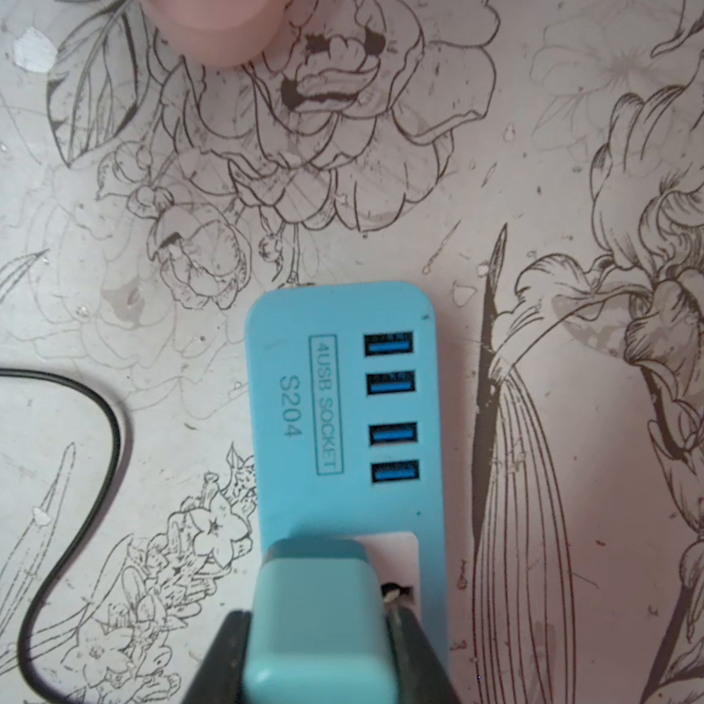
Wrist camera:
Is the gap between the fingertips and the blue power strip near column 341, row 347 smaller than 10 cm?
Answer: Yes
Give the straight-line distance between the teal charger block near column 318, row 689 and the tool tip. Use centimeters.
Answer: 2.3 cm
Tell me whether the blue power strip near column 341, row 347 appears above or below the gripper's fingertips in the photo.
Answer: Above
